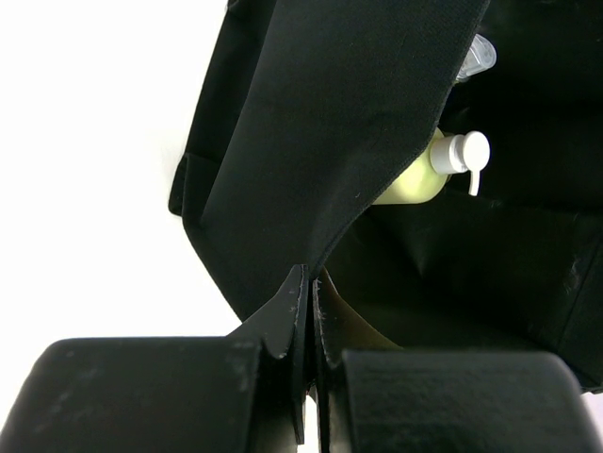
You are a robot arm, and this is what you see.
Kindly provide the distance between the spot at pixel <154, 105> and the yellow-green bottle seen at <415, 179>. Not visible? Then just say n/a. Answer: That's roughly 0.228 m.
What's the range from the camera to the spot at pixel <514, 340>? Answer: Roughly 0.276 m.
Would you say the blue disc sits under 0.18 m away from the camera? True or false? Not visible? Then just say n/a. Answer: n/a
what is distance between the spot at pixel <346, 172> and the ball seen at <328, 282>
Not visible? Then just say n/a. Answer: n/a
